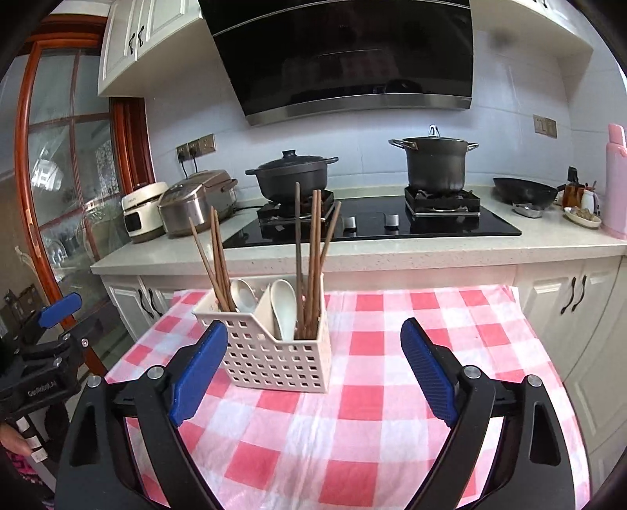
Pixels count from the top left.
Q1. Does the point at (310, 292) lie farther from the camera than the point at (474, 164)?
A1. no

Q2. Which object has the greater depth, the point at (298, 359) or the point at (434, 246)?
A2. point at (434, 246)

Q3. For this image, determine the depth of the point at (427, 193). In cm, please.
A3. 62.5

